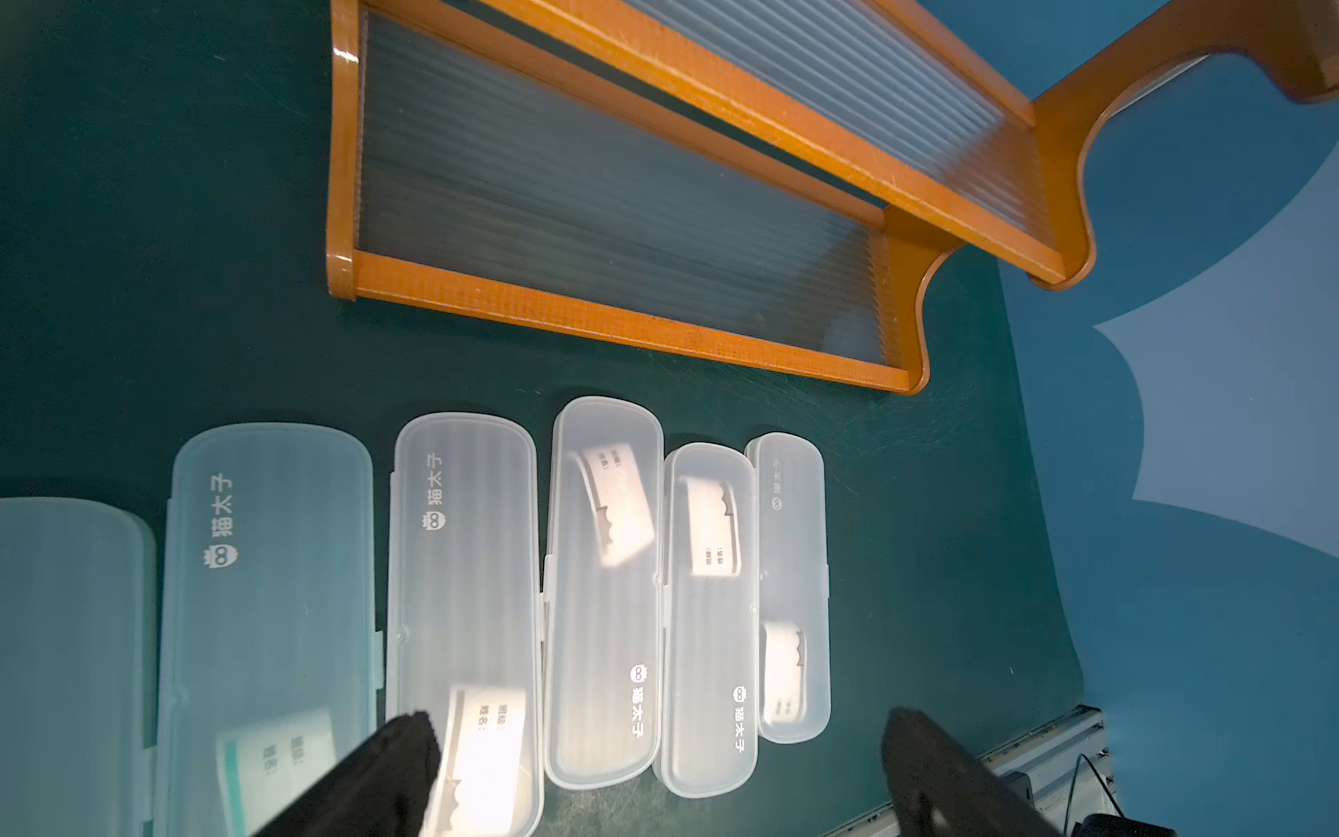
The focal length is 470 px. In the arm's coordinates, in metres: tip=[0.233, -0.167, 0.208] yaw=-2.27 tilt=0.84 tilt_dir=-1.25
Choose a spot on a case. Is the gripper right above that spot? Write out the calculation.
Case: pixel (462, 602)
Spot straight below the gripper: (491, 613)
Offset right in the image: about -0.014 m
Offset up in the image: about 0.006 m
Image right, in the arm's axes = (cos(yaw), sin(yaw)) = (cos(-2.27), sin(-2.27)) = (-0.644, -0.765)
Image up, in the arm's axes = (-sin(yaw), cos(yaw)) = (0.765, -0.644)
Move = offset right * image right + offset up * image up = -0.014 * (-0.644, -0.765) + 0.006 * (0.765, -0.644) = (0.014, 0.007) m
Goal = tip + move = (0.233, -0.167) + (0.014, 0.007) = (0.247, -0.160) m
Length of the move = sqrt(0.014^2 + 0.007^2) = 0.016 m
Lined up (within 0.02 m)? 0.016 < 0.02, so yes
